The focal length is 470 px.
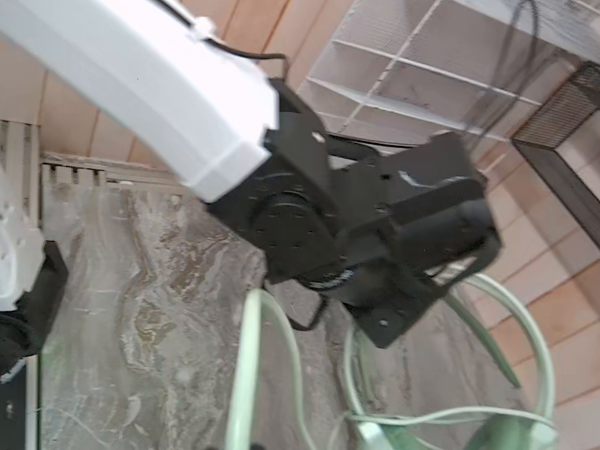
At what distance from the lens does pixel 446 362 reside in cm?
77.4

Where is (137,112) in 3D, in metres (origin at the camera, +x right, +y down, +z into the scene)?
(-0.078, -0.050, 0.211)

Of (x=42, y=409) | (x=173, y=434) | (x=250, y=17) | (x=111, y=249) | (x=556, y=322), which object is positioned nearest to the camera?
(x=42, y=409)

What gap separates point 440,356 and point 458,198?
1.762 ft

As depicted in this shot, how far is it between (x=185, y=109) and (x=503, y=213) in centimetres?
79.9

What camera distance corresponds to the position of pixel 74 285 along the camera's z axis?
51.8cm

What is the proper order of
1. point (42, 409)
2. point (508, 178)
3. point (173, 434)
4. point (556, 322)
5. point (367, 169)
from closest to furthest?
1. point (367, 169)
2. point (42, 409)
3. point (173, 434)
4. point (556, 322)
5. point (508, 178)

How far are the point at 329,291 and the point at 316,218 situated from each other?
98 mm

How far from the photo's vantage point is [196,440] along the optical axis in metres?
0.495

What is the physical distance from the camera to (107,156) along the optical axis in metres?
0.707

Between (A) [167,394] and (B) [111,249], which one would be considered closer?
(A) [167,394]

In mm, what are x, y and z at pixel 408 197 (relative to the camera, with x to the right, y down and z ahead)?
(60, -16, 282)

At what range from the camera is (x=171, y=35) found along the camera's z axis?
0.200 meters

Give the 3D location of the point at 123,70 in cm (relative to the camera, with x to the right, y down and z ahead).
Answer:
(-8.0, -6.5, 19.8)

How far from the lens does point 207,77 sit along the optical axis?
21.1cm

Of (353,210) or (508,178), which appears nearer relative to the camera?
(353,210)

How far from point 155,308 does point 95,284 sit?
0.250ft

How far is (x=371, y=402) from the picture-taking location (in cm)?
64.8

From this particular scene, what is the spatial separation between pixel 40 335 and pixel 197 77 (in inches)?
10.27

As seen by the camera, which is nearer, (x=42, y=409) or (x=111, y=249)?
(x=42, y=409)

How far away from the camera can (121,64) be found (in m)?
0.197

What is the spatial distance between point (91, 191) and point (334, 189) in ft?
1.456

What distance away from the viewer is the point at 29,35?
0.183 metres
